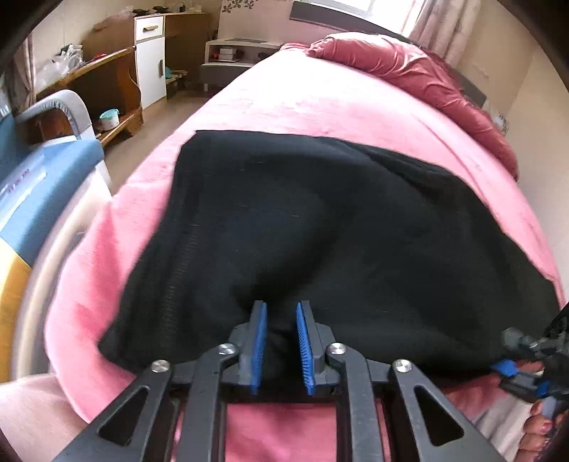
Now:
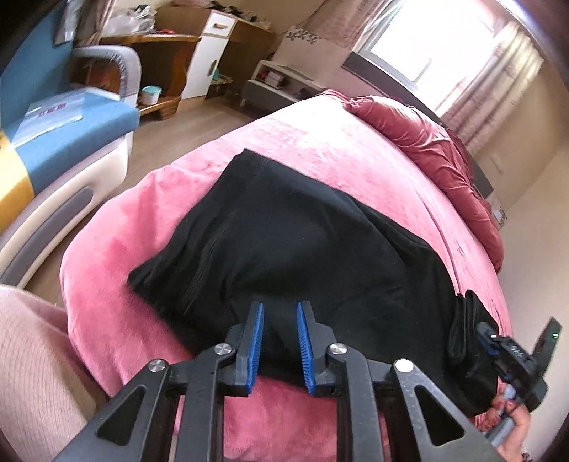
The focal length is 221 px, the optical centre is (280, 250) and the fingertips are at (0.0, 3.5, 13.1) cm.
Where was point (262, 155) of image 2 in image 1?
[221, 130]
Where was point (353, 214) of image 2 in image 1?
[351, 159]
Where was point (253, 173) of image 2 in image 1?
[213, 154]
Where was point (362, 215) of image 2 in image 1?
[363, 157]
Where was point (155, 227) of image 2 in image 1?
[118, 266]
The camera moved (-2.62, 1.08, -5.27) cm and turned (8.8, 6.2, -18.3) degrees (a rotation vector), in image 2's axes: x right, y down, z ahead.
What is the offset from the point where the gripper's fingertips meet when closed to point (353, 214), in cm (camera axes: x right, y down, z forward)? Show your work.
In image 1: (351, 159)
Lens distortion: too large to triangulate
Depth ~ 23.7 cm
Right of the camera ~ 8.3 cm
Down from the camera ~ -4.0 cm
Offset = (right, down, depth) - fingertips = (8.3, -4.0, 23.7) - (0.0, 3.5, 13.1) = (8.3, -7.5, 10.6) cm
Between the fingers? no
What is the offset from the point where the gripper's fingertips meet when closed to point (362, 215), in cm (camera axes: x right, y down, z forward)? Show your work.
In image 1: (363, 157)
Lens distortion: too large to triangulate
Depth ~ 24.8 cm
Right of the camera ~ 9.8 cm
Down from the camera ~ -4.1 cm
Offset = (right, down, depth) - fingertips = (9.8, -4.1, 24.8) - (0.0, 3.5, 13.1) = (9.8, -7.6, 11.7) cm
Between the fingers? no
